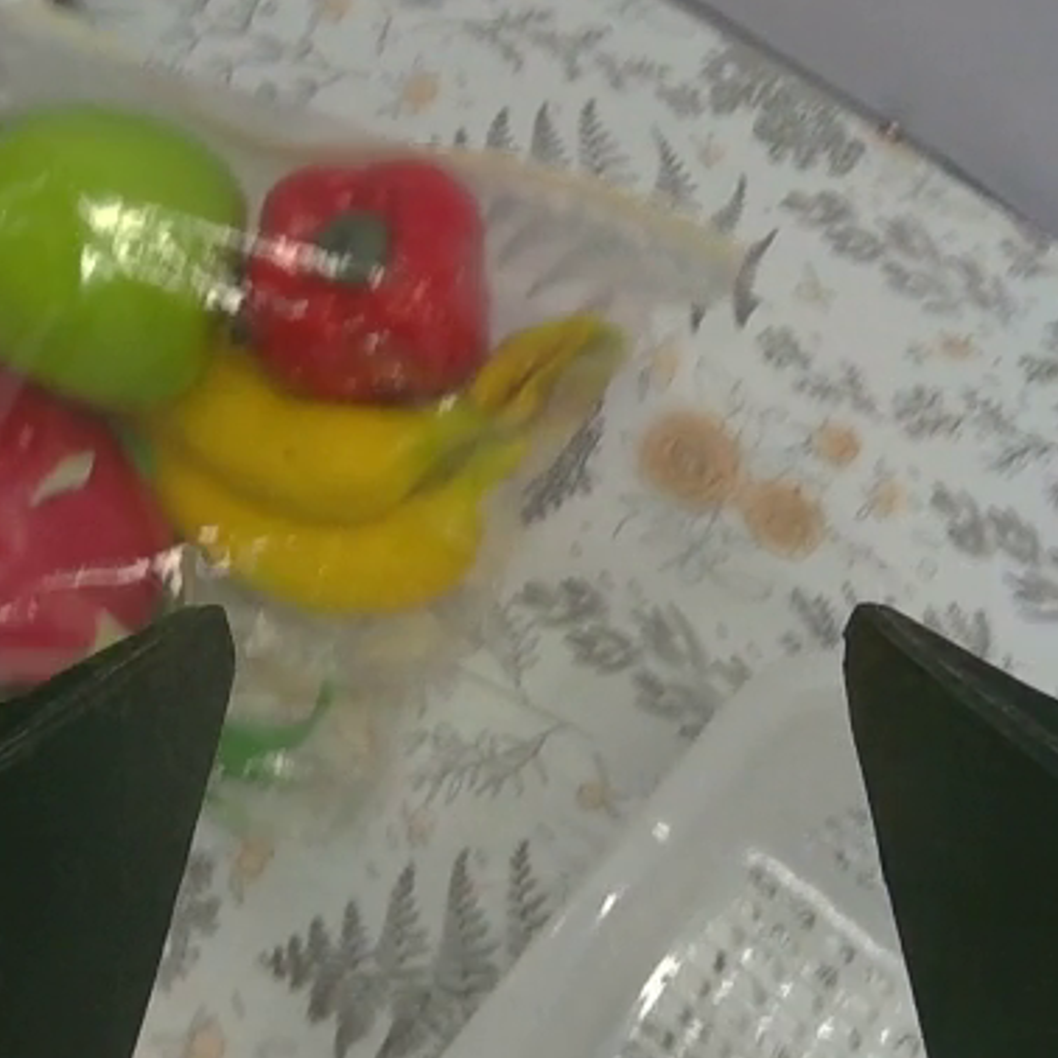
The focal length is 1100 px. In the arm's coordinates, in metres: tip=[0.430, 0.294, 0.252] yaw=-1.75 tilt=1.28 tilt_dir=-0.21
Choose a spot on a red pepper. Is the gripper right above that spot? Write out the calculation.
Red pepper: at (365, 270)
Going straight down, the gripper lands at: (474, 824)
Offset right in the image: about -0.038 m
Offset up in the image: about 0.133 m
Image right, in the arm's axes = (cos(yaw), sin(yaw)) = (cos(-1.75), sin(-1.75)) = (-0.178, -0.984)
Image up, in the arm's axes = (-sin(yaw), cos(yaw)) = (0.984, -0.178)
Move = offset right * image right + offset up * image up = -0.038 * (-0.178, -0.984) + 0.133 * (0.984, -0.178) = (0.138, 0.014) m
Target = tip + move = (0.430, 0.294) + (0.138, 0.014) = (0.568, 0.308) m
Distance to move = sqrt(0.138^2 + 0.014^2) = 0.139 m
Lined up (within 0.02 m)? 0.139 >= 0.02, so no
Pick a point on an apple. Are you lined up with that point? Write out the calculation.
Apple: at (90, 225)
Going straight down, the gripper lands at: (474, 824)
Offset right in the image: about -0.103 m
Offset up in the image: about 0.124 m
Image right, in the arm's axes = (cos(yaw), sin(yaw)) = (cos(-1.75), sin(-1.75)) = (-0.178, -0.984)
Image up, in the arm's axes = (-sin(yaw), cos(yaw)) = (0.984, -0.178)
Move = offset right * image right + offset up * image up = -0.103 * (-0.178, -0.984) + 0.124 * (0.984, -0.178) = (0.140, 0.079) m
Target = tip + move = (0.430, 0.294) + (0.140, 0.079) = (0.570, 0.373) m
Distance to move = sqrt(0.140^2 + 0.079^2) = 0.161 m
Lined up (within 0.02 m)? 0.161 >= 0.02, so no
